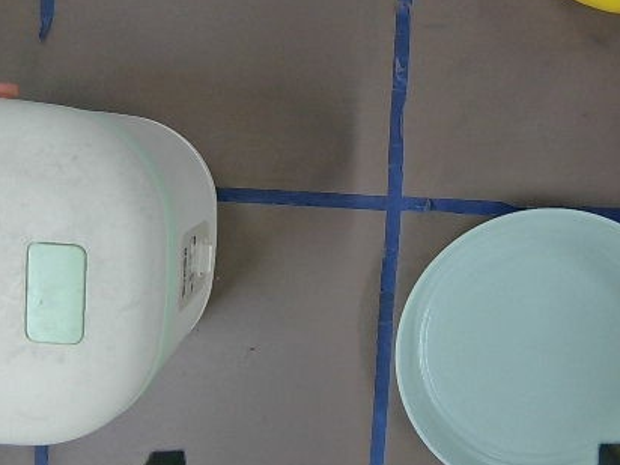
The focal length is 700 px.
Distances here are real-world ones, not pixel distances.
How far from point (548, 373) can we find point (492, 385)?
39 mm

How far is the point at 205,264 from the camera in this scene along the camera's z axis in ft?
1.38

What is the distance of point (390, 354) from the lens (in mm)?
500

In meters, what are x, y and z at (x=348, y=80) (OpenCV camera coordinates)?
(0.026, -0.104, 0.475)

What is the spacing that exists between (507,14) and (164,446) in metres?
0.39

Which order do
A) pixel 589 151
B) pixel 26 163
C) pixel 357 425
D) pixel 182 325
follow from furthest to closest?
pixel 357 425 → pixel 589 151 → pixel 182 325 → pixel 26 163

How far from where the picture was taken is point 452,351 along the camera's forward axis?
485 millimetres

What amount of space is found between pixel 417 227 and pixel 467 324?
0.07 metres

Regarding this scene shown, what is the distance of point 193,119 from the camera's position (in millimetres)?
488

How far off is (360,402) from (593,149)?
0.789 ft

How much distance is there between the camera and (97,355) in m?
0.32

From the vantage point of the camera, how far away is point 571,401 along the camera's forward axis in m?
0.49

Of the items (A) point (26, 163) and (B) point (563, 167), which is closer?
(A) point (26, 163)

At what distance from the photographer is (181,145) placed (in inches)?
17.21

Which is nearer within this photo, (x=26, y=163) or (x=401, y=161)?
(x=26, y=163)

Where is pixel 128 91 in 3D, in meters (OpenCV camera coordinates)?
(-0.126, -0.099, 0.489)

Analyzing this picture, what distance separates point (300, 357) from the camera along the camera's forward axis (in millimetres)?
506

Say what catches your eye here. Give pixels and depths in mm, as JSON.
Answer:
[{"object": "cooker", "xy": [3, 227], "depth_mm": 314}]
